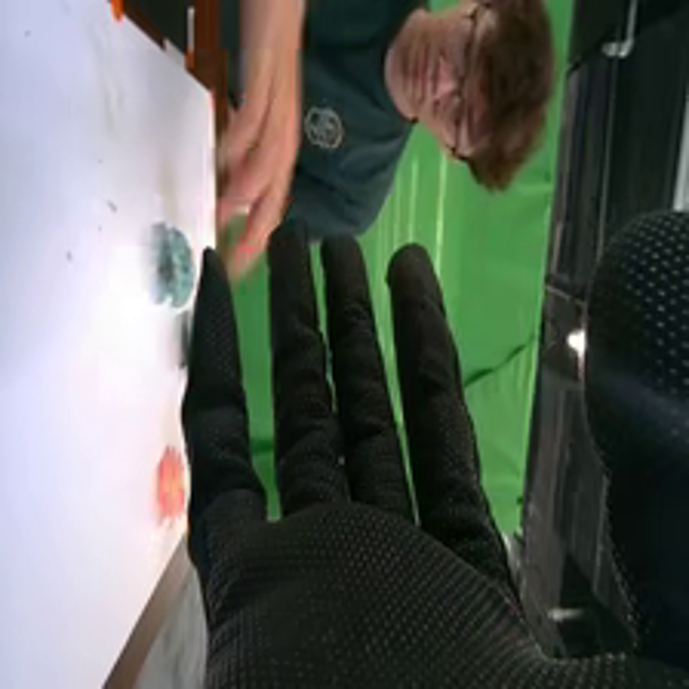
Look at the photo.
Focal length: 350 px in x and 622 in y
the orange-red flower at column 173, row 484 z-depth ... 35 cm
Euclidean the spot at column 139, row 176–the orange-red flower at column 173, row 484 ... 17 cm
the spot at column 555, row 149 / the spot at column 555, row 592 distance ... 195 cm
